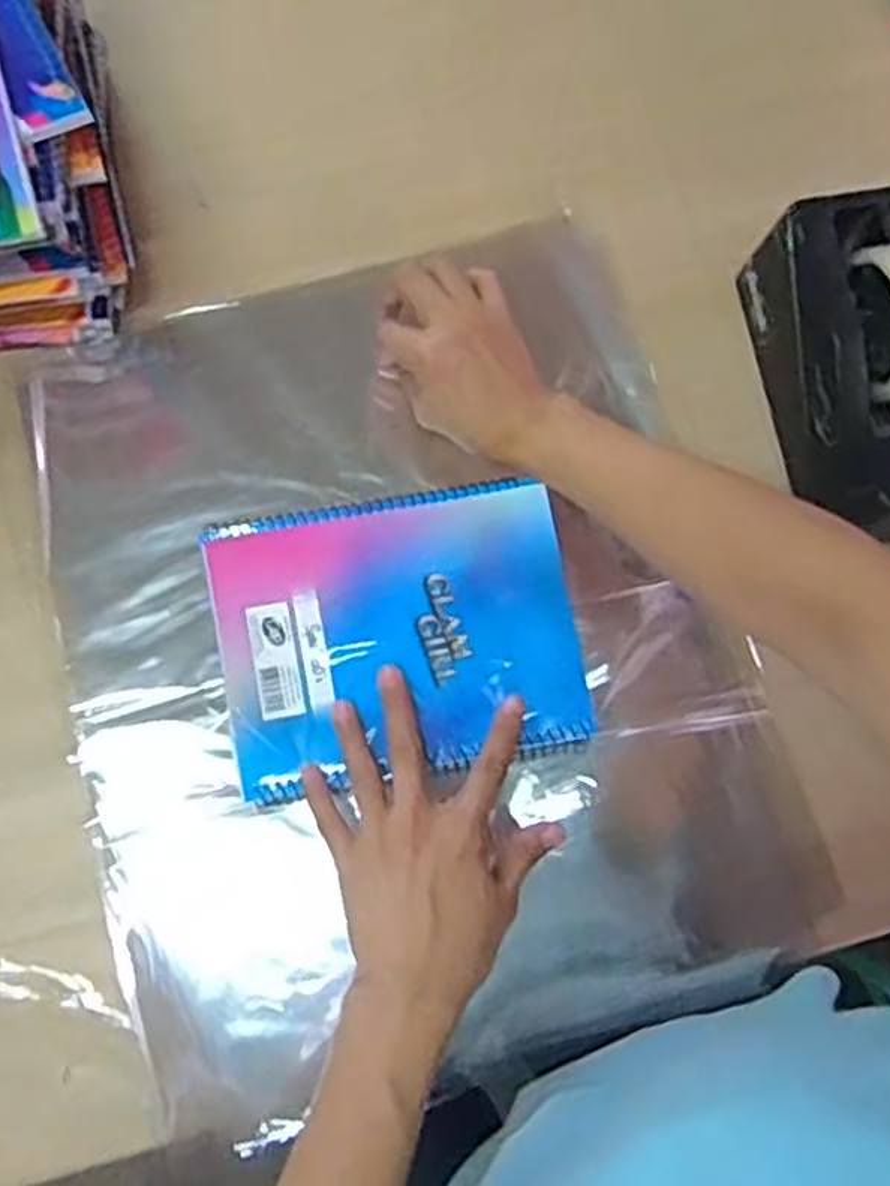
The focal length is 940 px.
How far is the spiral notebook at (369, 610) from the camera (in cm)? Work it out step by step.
Edge pixels: (221, 669), (571, 602)
Actual size ≈ 20.3 cm
Apparent size = √((571 - 221)² + (669 - 602)²) = 356 px
Depth = focal length · actual size / apparent size = 940 · 20.3 / 356 = 53.6 cm
